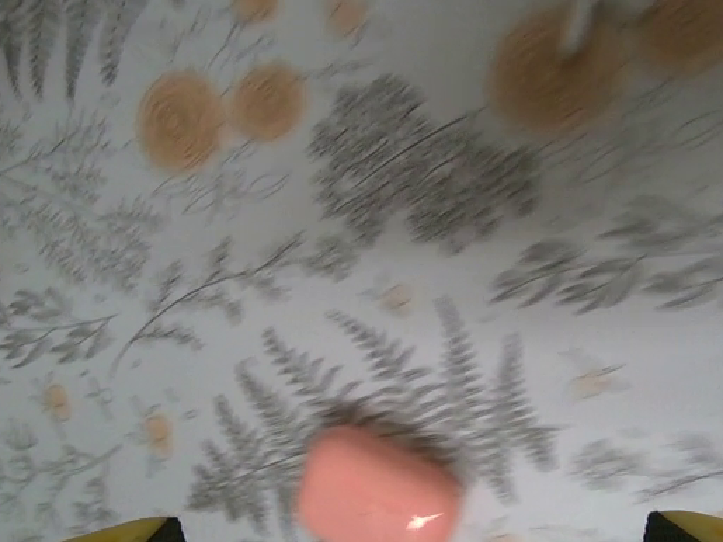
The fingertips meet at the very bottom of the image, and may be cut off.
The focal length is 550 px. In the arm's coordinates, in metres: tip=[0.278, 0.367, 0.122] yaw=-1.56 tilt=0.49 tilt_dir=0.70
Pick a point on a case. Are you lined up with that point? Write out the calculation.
Case: at (378, 503)
Going straight down, the gripper lands at: (509, 412)
Gap right in the image ≈ -0.042 m
Gap up in the image ≈ -0.030 m
Image right, in the arm's axes = (cos(yaw), sin(yaw)) = (cos(-1.56), sin(-1.56)) = (0.011, -1.000)
Image up, in the arm's axes = (-sin(yaw), cos(yaw)) = (1.000, 0.011)
Move = gap right × image right + gap up × image up = -0.042 × (0.011, -1.000) + (-0.030) × (1.000, 0.011) = (-0.030, 0.042) m
Goal = tip + move = (0.278, 0.367) + (-0.030, 0.042) = (0.248, 0.409) m
Distance to move = √((-0.030)² + 0.042²) = 0.052 m
Lined up (within 0.02 m)? 0.052 ≥ 0.02, so no
